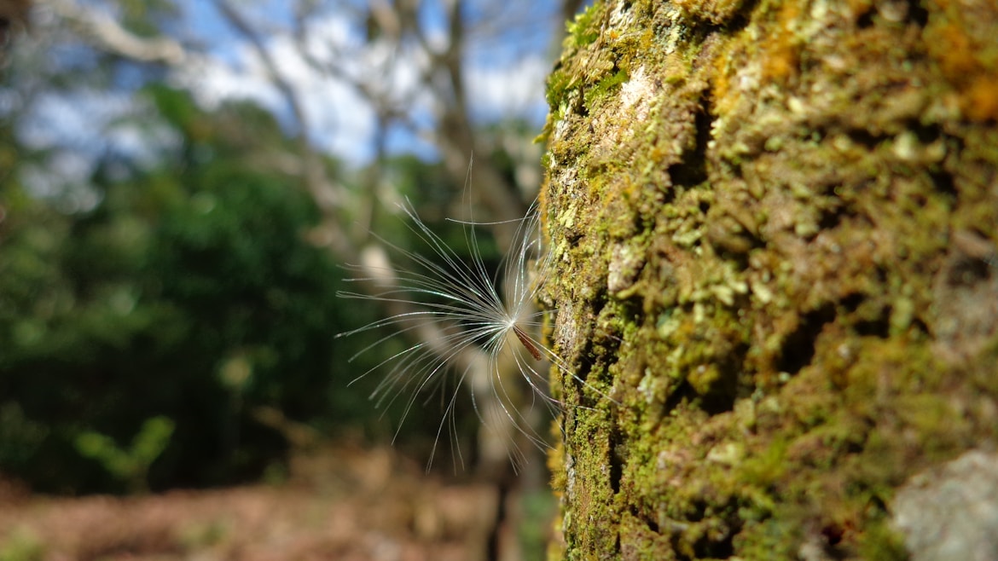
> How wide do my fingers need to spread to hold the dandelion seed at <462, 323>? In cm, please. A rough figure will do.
4 centimeters
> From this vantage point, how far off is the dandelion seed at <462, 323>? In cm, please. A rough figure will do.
10 centimeters
